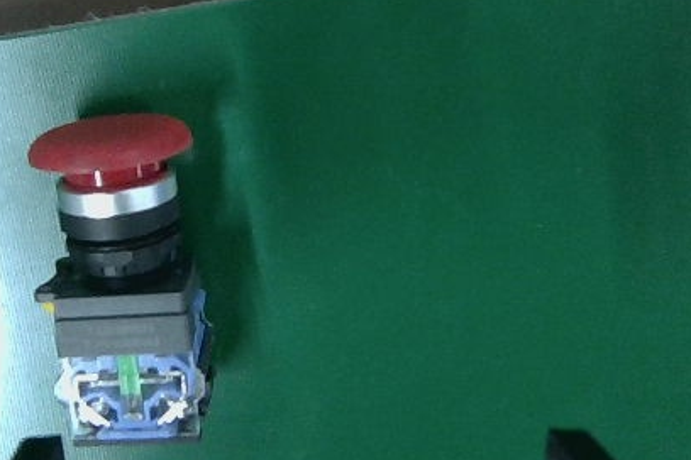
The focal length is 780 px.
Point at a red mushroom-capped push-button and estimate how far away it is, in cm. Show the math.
Location: (105, 154)
Endpoints: (29, 163), (190, 143)
Size in pixels = √((190 − 29)² + (163 − 143)²) = 162 px
Real size ≈ 3.9 cm
Distance from the camera = focal length × real size / size in pixels = 780 × 3.9 / 162 = 18.8 cm
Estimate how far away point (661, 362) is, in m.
0.211
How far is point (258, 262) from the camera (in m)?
0.212
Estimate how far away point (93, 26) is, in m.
0.202
